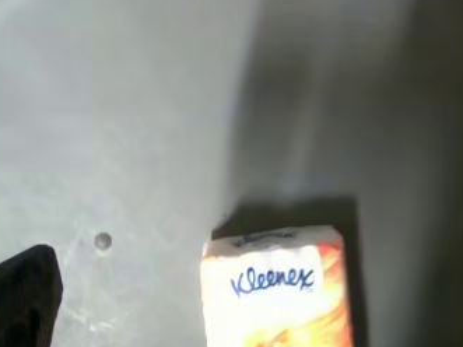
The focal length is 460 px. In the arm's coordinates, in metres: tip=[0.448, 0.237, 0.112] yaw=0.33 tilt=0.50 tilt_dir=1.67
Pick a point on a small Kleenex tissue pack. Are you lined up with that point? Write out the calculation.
Small Kleenex tissue pack: at (279, 287)
Where the gripper would land: (244, 201)
Error right in the picture: about 0.011 m
Error up in the picture: about -0.025 m
Picture right, in the arm's axes = (cos(yaw), sin(yaw)) = (cos(0.33), sin(0.33)) = (0.946, 0.324)
Picture up, in the arm's axes = (-sin(yaw), cos(yaw)) = (-0.324, 0.946)
Move = error right * picture right + error up * picture up = 0.011 * (0.946, 0.324) + (-0.025) * (-0.324, 0.946) = (0.019, -0.020) m
Goal = tip + move = (0.448, 0.237) + (0.019, -0.020) = (0.467, 0.217) m
Length of the move = sqrt(0.019^2 + (-0.020)^2) = 0.028 m
Lined up (within 0.02 m)? 0.028 >= 0.02, so no
